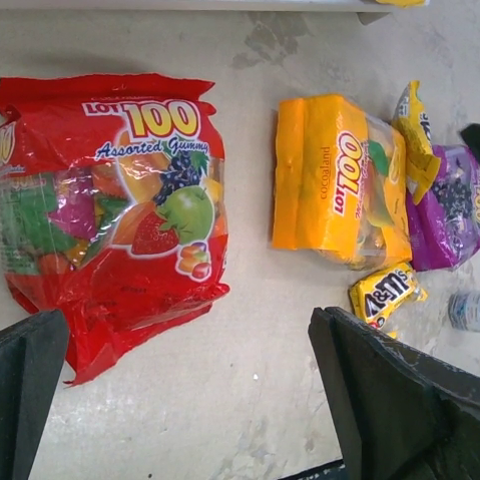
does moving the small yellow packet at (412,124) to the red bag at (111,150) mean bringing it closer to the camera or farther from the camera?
closer

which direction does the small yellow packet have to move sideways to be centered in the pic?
left

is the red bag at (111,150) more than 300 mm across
no

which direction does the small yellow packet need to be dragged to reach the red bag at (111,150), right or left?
left

